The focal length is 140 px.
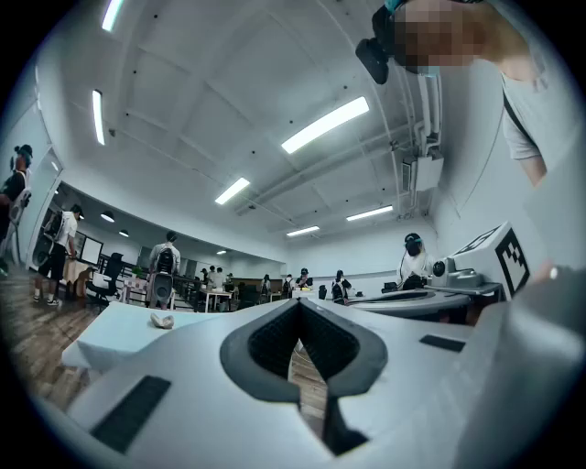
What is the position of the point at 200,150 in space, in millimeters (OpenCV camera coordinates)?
(-2153, -1845, 2495)

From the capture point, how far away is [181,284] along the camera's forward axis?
427.4cm

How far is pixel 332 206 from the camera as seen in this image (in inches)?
163.30

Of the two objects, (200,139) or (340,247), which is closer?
(200,139)

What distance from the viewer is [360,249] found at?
4.511m

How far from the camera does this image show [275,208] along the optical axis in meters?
4.456

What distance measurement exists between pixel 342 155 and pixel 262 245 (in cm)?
421.5

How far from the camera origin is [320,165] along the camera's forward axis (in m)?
2.760

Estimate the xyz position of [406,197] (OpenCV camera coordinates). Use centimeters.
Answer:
(305.3, -96.3, 318.4)

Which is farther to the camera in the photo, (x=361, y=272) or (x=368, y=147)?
(x=361, y=272)

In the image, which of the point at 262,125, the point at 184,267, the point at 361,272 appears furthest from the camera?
the point at 184,267

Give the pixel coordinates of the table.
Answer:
[114, 332]

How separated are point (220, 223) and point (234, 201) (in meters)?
0.845

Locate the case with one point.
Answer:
[161,321]

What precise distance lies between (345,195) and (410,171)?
1828 millimetres

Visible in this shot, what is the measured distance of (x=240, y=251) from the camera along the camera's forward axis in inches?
178.90

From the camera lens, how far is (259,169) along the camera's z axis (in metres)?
3.142

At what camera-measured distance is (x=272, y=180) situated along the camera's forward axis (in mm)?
3459

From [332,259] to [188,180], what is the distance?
551.6 centimetres
